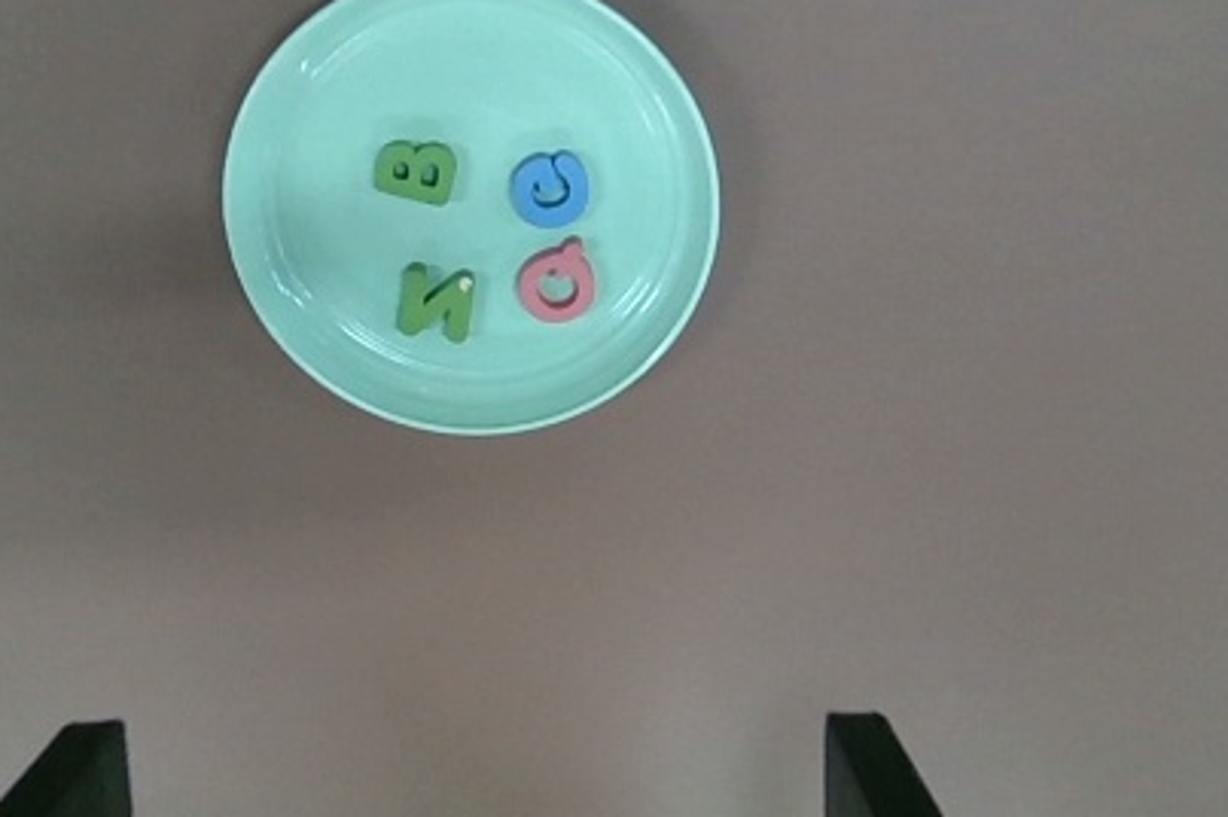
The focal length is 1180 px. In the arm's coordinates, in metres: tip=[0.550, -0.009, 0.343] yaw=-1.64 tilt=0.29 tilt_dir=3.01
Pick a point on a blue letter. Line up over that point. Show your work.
Blue letter: at (550, 184)
Spot straight below the gripper: (534, 122)
Offset right in the picture ≈ 0.007 m
Offset up in the picture ≈ -0.025 m
Picture right, in the arm's axes = (cos(yaw), sin(yaw)) = (cos(-1.64), sin(-1.64)) = (-0.069, -0.998)
Picture up, in the arm's axes = (-sin(yaw), cos(yaw)) = (0.998, -0.069)
Move = offset right × picture right + offset up × picture up = 0.007 × (-0.069, -0.998) + (-0.025) × (0.998, -0.069) = (-0.025, -0.005) m
Target = tip + move = (0.550, -0.009) + (-0.025, -0.005) = (0.525, -0.014) m
Length of the move = √((-0.025)² + (-0.005)²) = 0.025 m
Lined up before the move (within 0.02 m)? 0.025 ≥ 0.02, so no
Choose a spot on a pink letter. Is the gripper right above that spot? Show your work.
Pink letter: at (556, 285)
Spot straight below the gripper: (534, 122)
Offset right in the picture ≈ 0.008 m
Offset up in the picture ≈ -0.070 m
Picture right, in the arm's axes = (cos(yaw), sin(yaw)) = (cos(-1.64), sin(-1.64)) = (-0.069, -0.998)
Picture up, in the arm's axes = (-sin(yaw), cos(yaw)) = (0.998, -0.069)
Move = offset right × picture right + offset up × picture up = 0.008 × (-0.069, -0.998) + (-0.070) × (0.998, -0.069) = (-0.070, -0.003) m
Target = tip + move = (0.550, -0.009) + (-0.070, -0.003) = (0.480, -0.012) m
Length of the move = √((-0.070)² + (-0.003)²) = 0.070 m
Lined up (within 0.02 m)? 0.070 ≥ 0.02, so no
